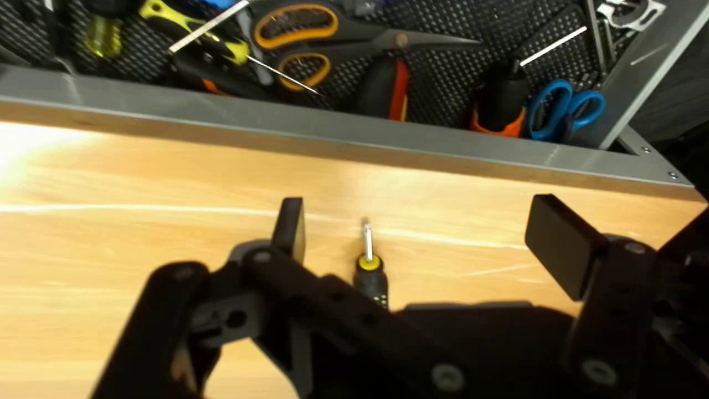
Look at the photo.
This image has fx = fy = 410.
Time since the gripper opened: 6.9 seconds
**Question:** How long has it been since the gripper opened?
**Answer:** 6.9 seconds

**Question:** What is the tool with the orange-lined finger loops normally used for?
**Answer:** It is a pair of scissors, used for cutting things.

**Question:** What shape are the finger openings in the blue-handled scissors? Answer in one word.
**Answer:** Oval

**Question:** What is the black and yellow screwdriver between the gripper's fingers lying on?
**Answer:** It is lying on the light wooden surface.

**Question:** i need the depth for the screwdriver at column 371, row 280
Measure in centimeters.
**Answer:** 35.5

